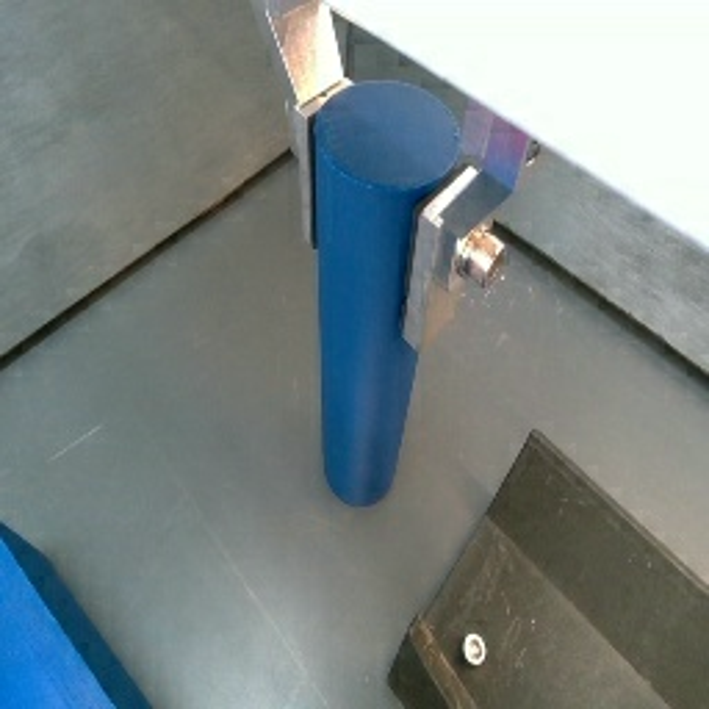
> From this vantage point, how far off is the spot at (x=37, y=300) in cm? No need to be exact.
27 cm
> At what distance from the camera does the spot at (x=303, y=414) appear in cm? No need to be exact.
25 cm
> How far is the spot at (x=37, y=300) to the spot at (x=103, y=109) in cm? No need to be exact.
10 cm
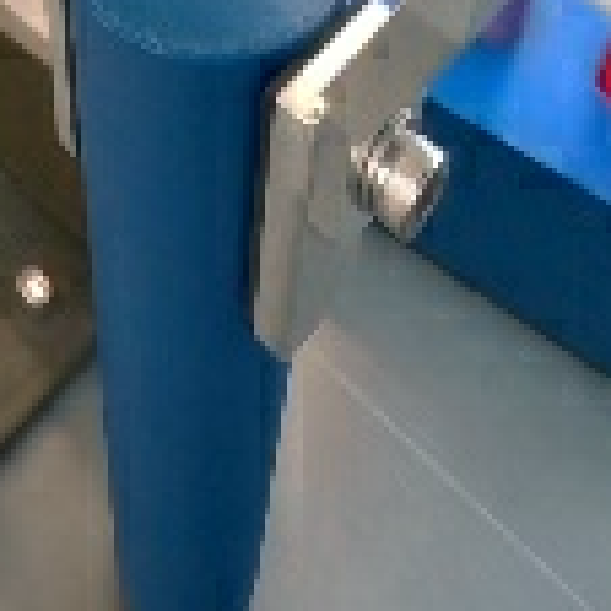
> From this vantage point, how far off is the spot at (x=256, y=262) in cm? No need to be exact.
13 cm
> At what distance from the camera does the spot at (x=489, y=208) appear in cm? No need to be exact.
29 cm
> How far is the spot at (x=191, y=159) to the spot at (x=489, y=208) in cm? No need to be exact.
18 cm
